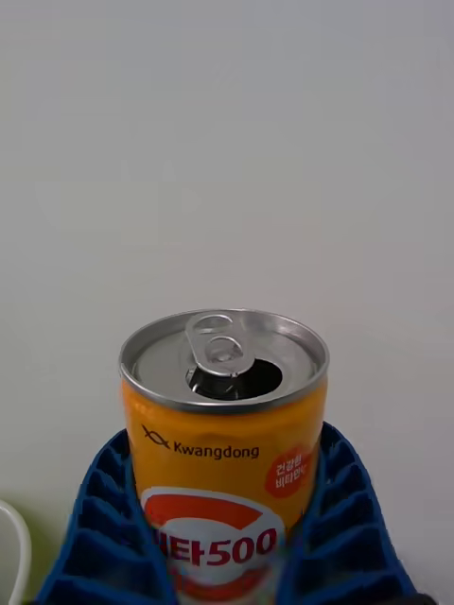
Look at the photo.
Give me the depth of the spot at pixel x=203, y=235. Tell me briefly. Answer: The depth is 9.2 inches.
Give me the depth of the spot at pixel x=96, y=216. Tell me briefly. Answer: The depth is 9.5 inches.
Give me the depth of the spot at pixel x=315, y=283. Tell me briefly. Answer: The depth is 9.2 inches.
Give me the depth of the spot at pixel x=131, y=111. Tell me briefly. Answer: The depth is 9.0 inches.
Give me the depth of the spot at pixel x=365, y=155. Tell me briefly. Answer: The depth is 8.7 inches.
